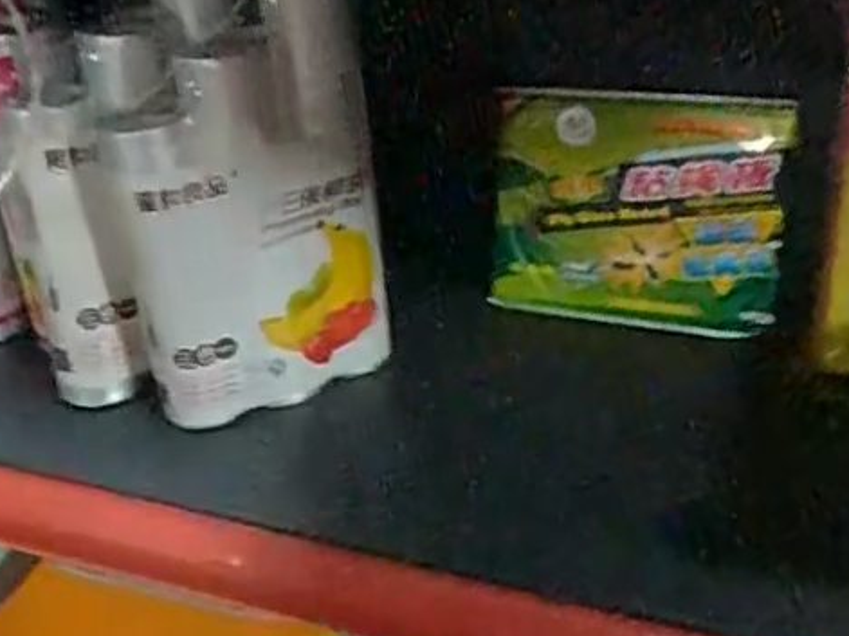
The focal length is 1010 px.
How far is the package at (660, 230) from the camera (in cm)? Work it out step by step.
Edge pixels: (495, 213), (783, 213)
Physical size ≈ 17.6 cm
Apparent size = 783 − 495 = 288 px
Distance from the camera = focal length × physical size ÷ apparent size = 1010 × 17.6 ÷ 288 = 61.7 cm
